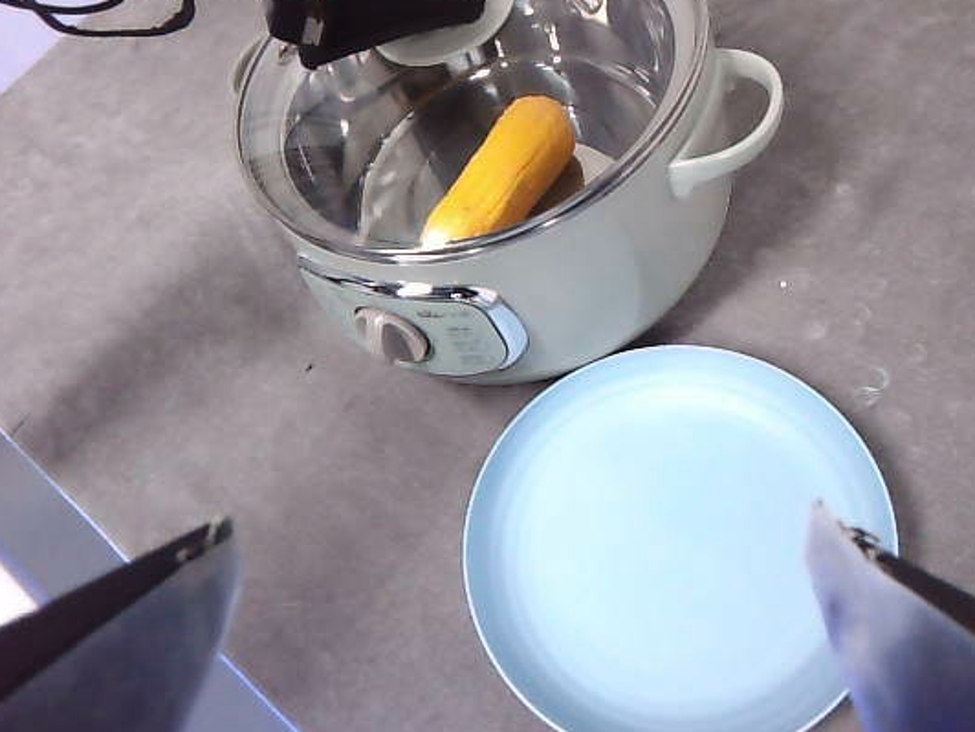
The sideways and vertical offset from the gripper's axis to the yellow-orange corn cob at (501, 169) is 1.5 cm left and 1.8 cm up.
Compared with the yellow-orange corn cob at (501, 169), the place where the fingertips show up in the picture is lower.
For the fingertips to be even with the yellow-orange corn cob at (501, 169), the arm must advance 33.4 cm.
